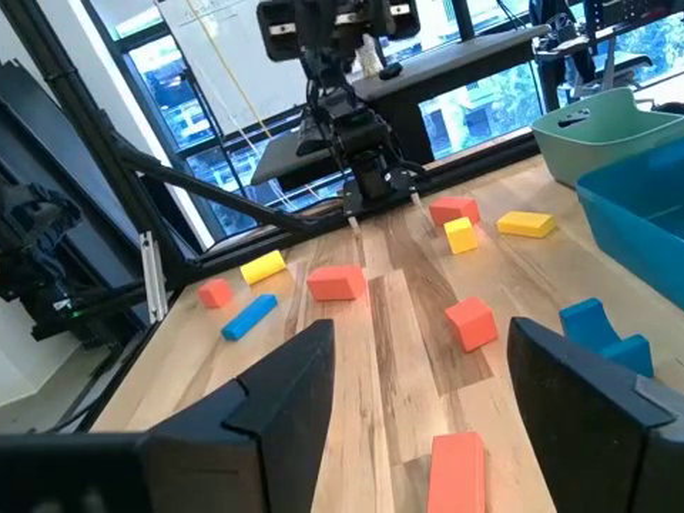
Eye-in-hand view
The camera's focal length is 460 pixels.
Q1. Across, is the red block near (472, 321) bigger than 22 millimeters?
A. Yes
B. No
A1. A

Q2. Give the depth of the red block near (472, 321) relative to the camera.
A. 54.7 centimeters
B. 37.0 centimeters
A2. B

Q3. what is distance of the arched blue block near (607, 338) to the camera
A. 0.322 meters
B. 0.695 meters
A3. A

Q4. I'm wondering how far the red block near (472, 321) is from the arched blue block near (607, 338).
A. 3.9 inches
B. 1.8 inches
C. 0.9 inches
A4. A

